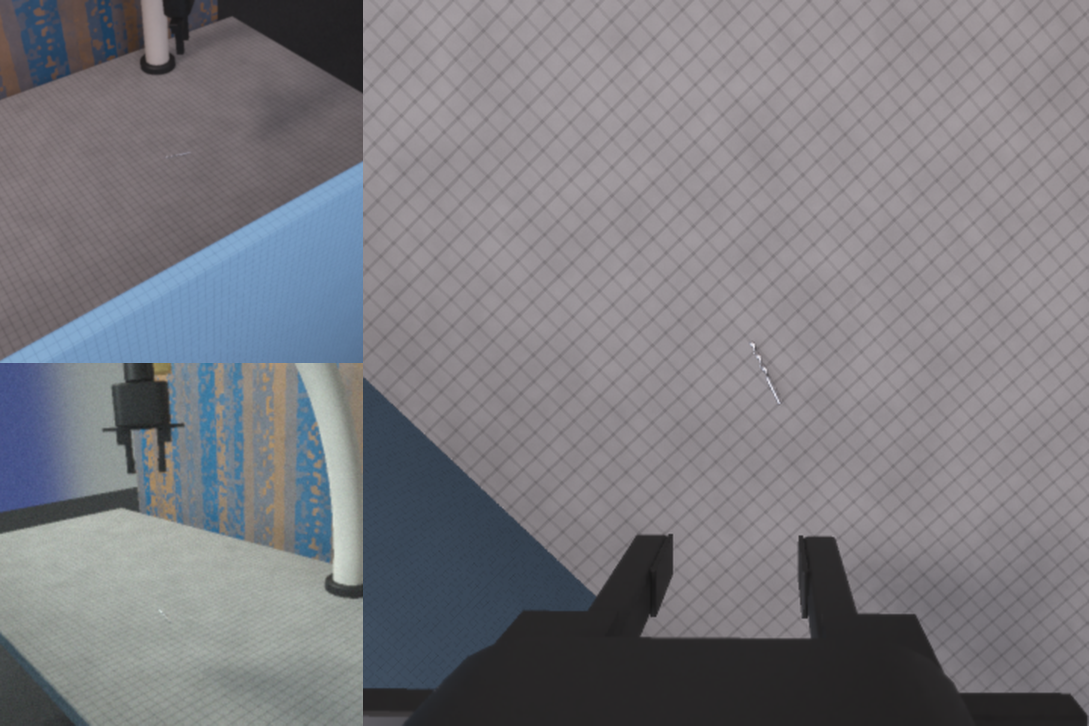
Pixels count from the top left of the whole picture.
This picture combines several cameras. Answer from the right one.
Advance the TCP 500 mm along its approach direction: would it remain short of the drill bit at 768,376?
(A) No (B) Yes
(A) No
